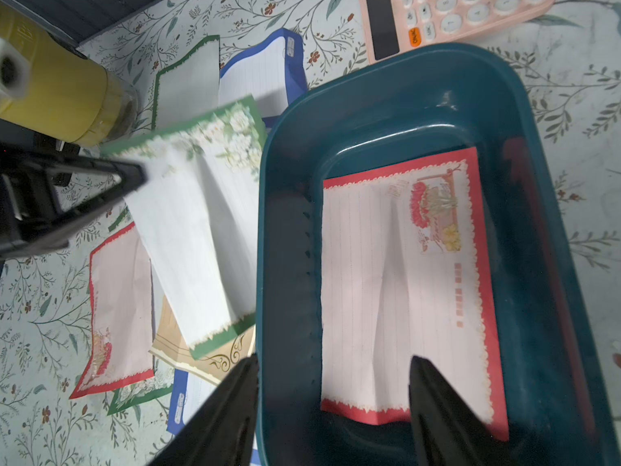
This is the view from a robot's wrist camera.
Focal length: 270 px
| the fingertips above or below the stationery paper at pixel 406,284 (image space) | below |
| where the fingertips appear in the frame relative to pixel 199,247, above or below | below |
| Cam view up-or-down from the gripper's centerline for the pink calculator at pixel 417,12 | up |
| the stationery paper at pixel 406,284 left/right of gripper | right |
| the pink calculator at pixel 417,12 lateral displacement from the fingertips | 7 cm to the right |
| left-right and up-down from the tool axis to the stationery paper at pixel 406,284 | 5 cm to the right, 4 cm down |
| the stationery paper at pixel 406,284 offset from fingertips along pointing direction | 9 cm |
